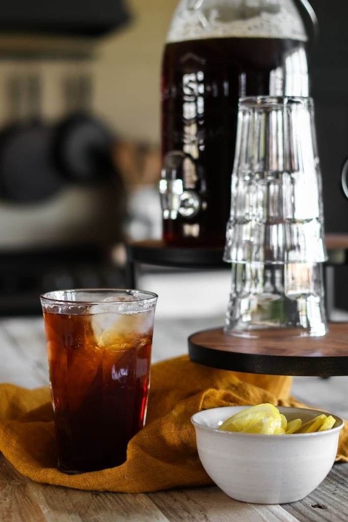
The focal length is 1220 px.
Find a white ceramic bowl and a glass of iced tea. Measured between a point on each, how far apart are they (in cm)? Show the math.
White ceramic bowl: pixel (265, 457), depth: about 91.2 cm
Glass of iced tea: pixel (99, 372), depth: about 98.7 cm
Offset in the image plane: about 14.1 cm
Depth offset = 98.7 - 91.2 = 7.5 cm
Distance = sqrt(offset in the image plane^2 + depth offset^2) = sqrt(14.1^2 + 7.5^2) = 16.0 cm
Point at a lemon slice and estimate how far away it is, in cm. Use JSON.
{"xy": [252, 411], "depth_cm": 94.6}
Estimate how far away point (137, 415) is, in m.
1.015
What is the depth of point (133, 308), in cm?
99.6
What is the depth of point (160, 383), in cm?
110.6
